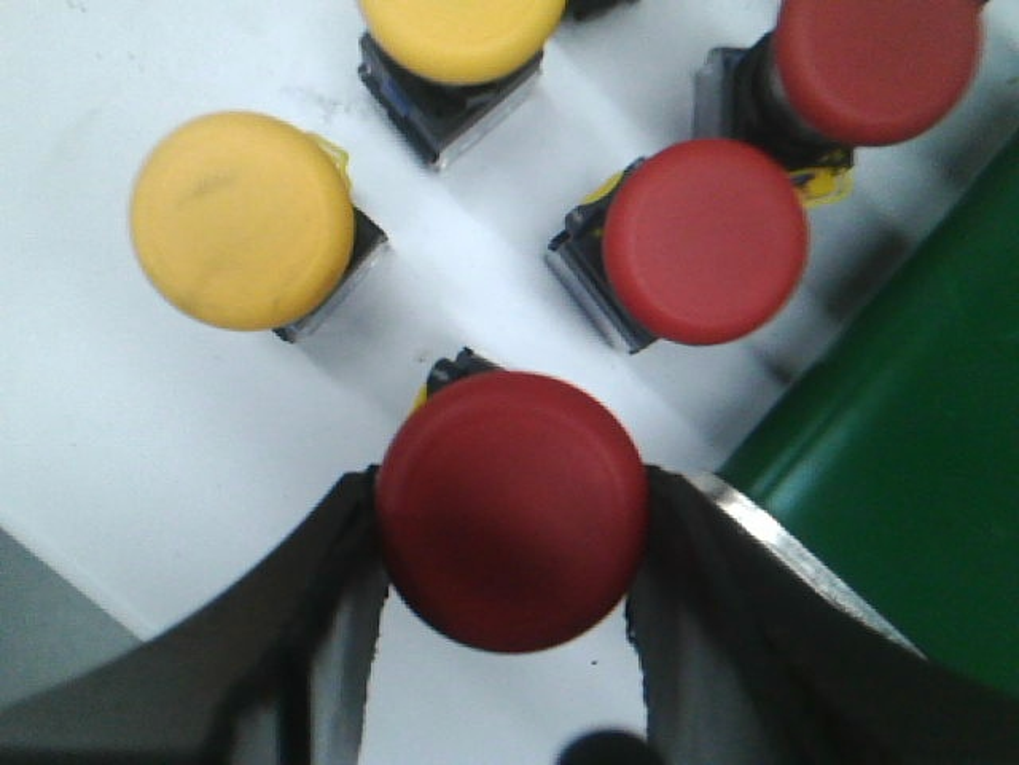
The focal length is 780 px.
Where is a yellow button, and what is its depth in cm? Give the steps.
Location: (242, 211)
Endpoints: (132, 202), (352, 239)
Apparent size = sqrt((352 - 132)**2 + (239 - 202)**2) = 223 px
True size ~ 3.8 cm
Distance from the camera = focal length * true size / apparent size = 780 * 3.8 / 223 = 13.3 cm
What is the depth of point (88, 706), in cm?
6.1
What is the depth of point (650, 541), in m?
0.117
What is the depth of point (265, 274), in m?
0.139
